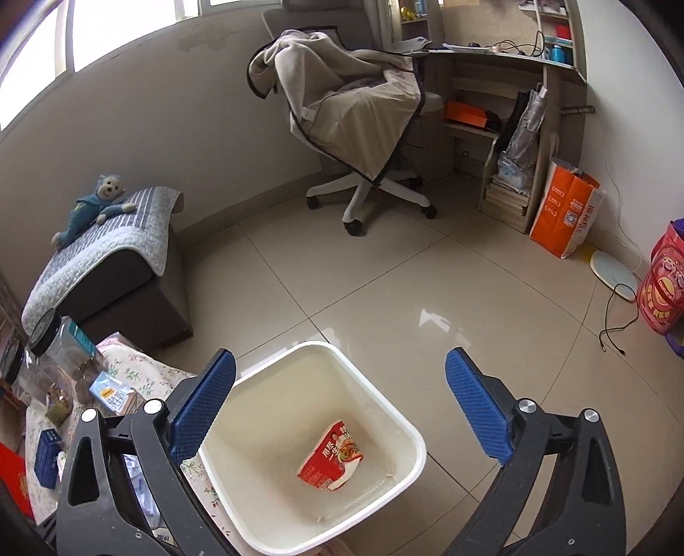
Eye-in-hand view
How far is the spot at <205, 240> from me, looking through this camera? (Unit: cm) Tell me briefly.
113.1 cm from the camera.
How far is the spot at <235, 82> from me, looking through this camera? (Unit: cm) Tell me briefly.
83.9 cm from the camera.
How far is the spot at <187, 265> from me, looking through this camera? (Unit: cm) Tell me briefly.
99.8 cm from the camera.
